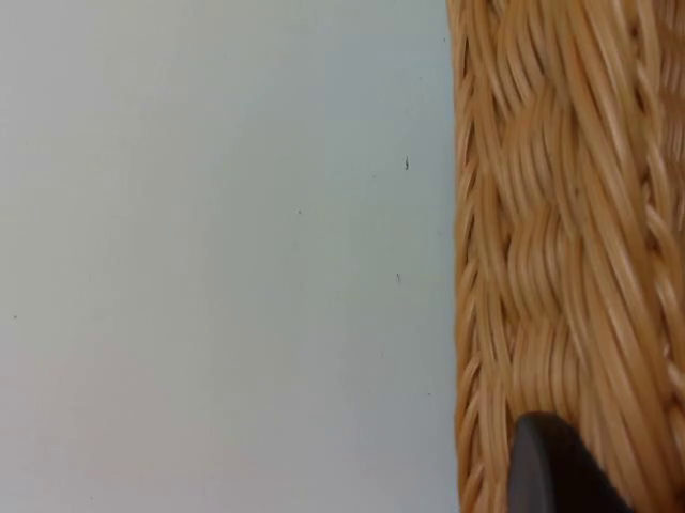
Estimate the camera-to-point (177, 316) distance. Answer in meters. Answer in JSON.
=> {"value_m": 0.259}
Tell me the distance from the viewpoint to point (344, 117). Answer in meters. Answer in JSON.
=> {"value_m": 0.318}
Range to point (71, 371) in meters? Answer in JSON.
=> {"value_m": 0.236}
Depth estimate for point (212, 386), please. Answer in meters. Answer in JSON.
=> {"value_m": 0.261}
